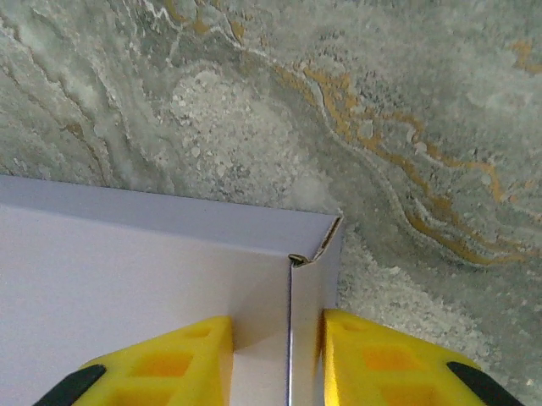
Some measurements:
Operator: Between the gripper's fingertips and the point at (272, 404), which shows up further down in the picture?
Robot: the point at (272, 404)
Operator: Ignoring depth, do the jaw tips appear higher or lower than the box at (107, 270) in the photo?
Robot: lower
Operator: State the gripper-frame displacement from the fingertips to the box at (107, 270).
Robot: left 52 mm, up 10 mm and forward 14 mm
